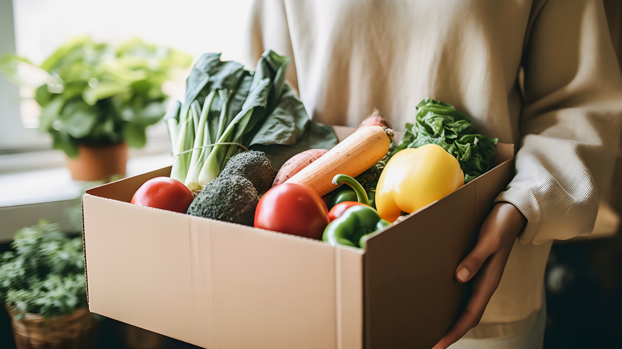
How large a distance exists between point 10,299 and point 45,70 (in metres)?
0.73

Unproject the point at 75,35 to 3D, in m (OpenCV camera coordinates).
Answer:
(-0.95, -0.56, 1.62)

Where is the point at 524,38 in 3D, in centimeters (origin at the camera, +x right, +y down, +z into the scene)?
(48, -31, 90)

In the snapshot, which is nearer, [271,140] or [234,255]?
[234,255]

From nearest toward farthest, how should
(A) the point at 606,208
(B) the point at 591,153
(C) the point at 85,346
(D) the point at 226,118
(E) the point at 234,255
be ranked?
(E) the point at 234,255 < (B) the point at 591,153 < (D) the point at 226,118 < (C) the point at 85,346 < (A) the point at 606,208

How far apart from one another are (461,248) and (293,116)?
51 centimetres

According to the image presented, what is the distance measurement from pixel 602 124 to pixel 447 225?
507mm

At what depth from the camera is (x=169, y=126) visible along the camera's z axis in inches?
39.8

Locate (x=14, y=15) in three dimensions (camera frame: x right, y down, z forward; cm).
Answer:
(-109, -59, 147)

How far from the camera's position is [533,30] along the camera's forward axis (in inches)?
34.8

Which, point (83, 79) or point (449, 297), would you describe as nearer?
point (449, 297)

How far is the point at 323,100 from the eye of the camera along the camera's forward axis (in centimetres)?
105

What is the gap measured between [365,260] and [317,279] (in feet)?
0.23

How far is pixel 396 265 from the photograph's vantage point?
48cm

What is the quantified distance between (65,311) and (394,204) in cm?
107

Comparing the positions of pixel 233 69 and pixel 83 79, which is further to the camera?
pixel 83 79

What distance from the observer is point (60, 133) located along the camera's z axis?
138 cm

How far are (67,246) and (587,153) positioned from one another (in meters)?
1.45

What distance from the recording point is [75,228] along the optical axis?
144 centimetres

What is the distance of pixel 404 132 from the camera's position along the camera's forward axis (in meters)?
0.93

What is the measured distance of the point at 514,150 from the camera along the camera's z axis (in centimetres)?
87

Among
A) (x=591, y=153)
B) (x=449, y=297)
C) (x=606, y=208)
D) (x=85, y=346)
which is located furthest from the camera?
(x=606, y=208)

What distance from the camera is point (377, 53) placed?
969mm
